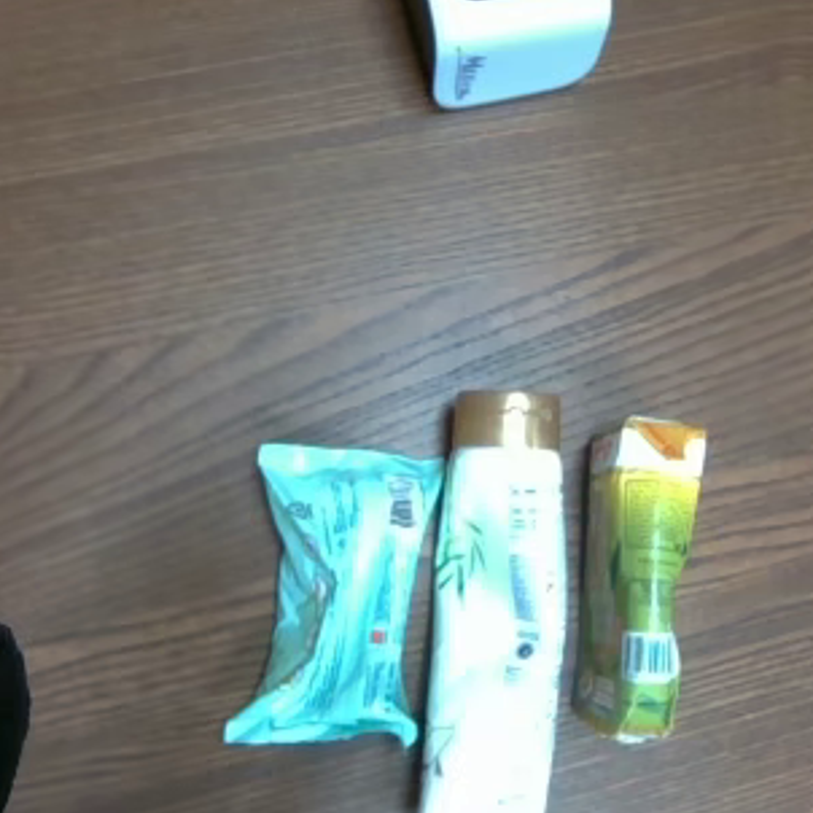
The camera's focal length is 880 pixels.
Question: To swap the white tube and the green sachet seen at (642, 582), which way should someone at the camera slide the green sachet seen at (642, 582), left or right?
Answer: left

Question: Someone told to hand over the left one of the white tube and the teal packet seen at (332, 593), as seen in this photo, gives the white tube. Was that wrong?
Answer: yes

Question: Would sliding the green sachet seen at (642, 582) rightward in the image start closing the horizontal gap to the teal packet seen at (332, 593)?
Answer: no

